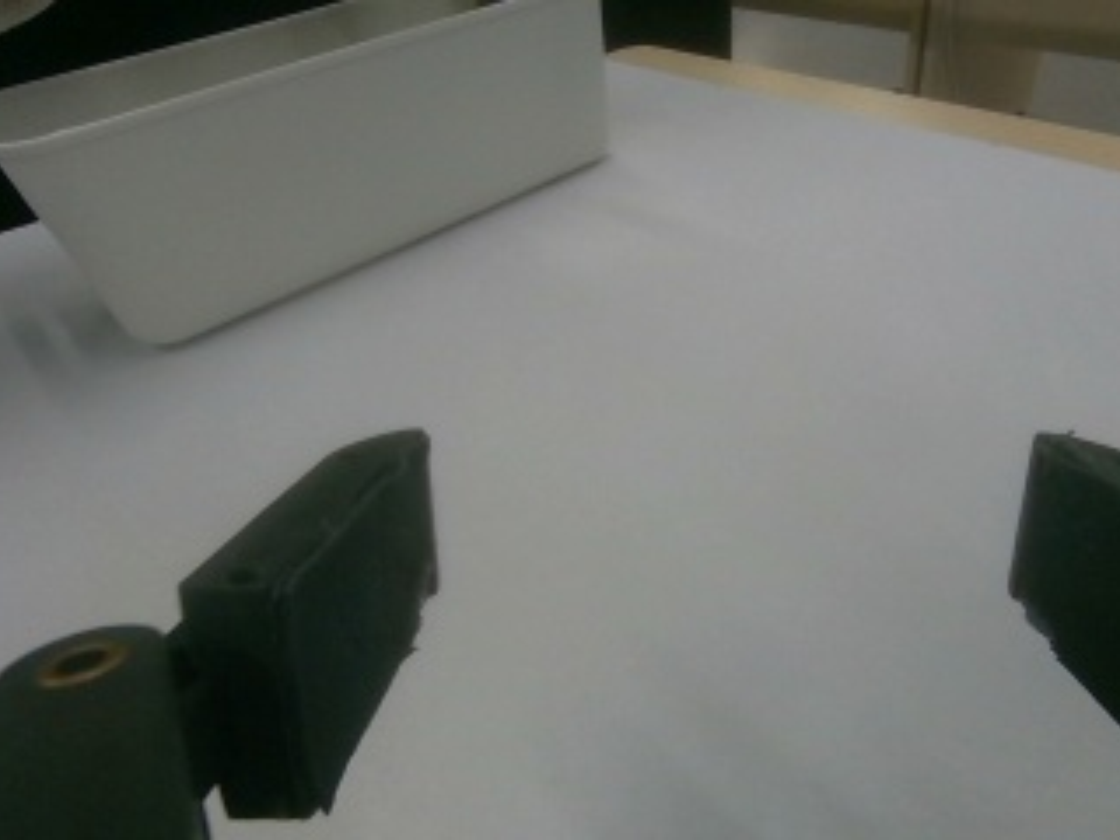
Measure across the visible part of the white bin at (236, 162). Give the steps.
Real size ~ 25.7 cm
Edges: (50, 226), (603, 84)
Apparent size = sqrt((603 - 50)**2 + (226 - 84)**2) = 571 px
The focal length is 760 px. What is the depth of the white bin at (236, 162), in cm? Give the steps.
Depth = focal length * real size / apparent size = 760 * 25.7 / 571 = 34.2 cm
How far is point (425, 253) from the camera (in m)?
0.378
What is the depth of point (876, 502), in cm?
22.9
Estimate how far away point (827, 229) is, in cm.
35.8
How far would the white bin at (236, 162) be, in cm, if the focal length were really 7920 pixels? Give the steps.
Depth = focal length * real size / apparent size = 7920 * 25.7 / 571 = 356.5 cm
